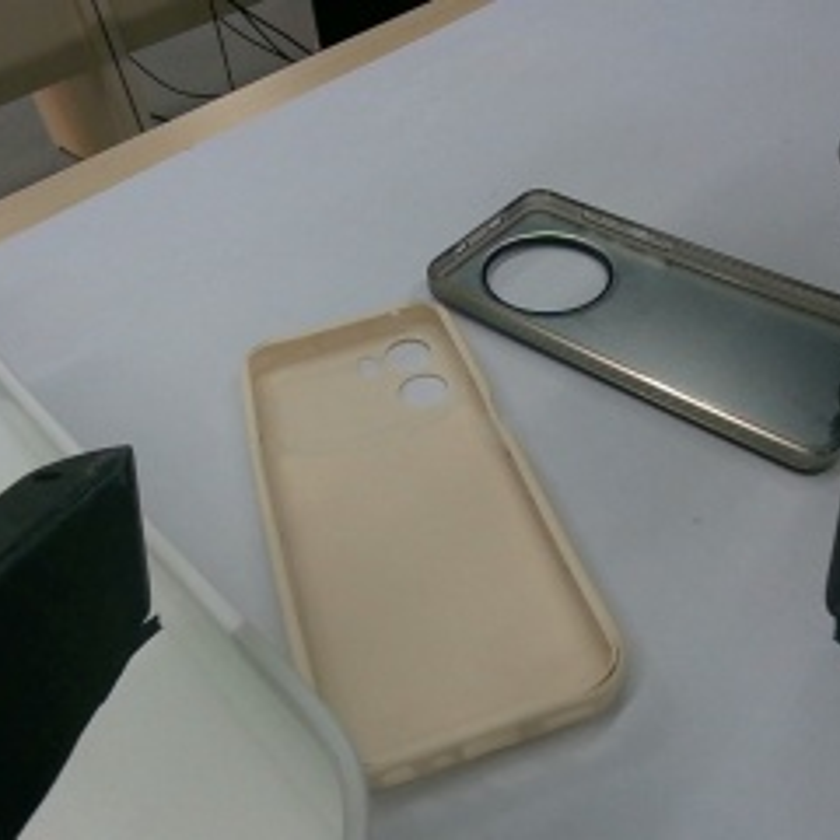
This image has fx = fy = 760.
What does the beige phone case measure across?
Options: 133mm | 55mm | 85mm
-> 85mm
